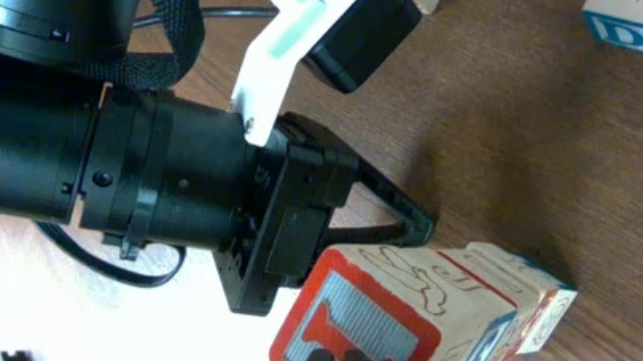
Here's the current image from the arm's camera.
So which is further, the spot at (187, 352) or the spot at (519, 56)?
the spot at (187, 352)
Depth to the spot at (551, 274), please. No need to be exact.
0.22 m
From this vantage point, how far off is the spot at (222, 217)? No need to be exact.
0.19 m
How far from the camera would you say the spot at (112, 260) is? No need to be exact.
0.44 m
